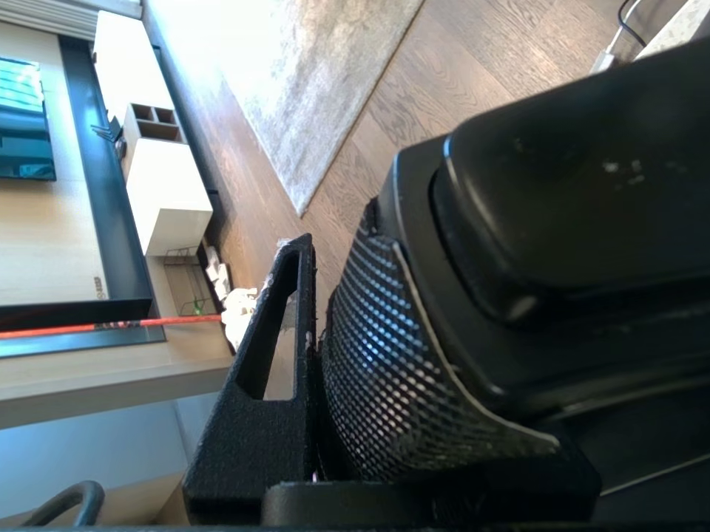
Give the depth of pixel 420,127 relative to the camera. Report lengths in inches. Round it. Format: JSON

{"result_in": 64}

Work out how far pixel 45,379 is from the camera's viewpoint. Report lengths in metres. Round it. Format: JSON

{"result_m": 2.13}

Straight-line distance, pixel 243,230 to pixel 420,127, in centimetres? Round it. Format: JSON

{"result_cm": 137}

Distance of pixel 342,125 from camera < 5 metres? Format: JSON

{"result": true}

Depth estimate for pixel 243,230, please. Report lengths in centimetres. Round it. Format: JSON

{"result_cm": 268}

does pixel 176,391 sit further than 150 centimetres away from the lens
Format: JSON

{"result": true}

